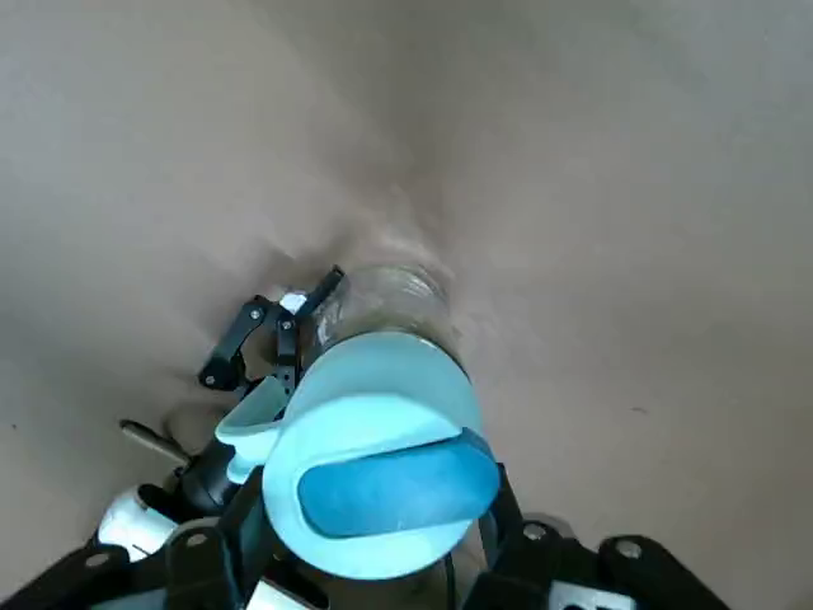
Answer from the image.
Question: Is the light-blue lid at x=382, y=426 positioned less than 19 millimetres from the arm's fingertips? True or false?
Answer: False

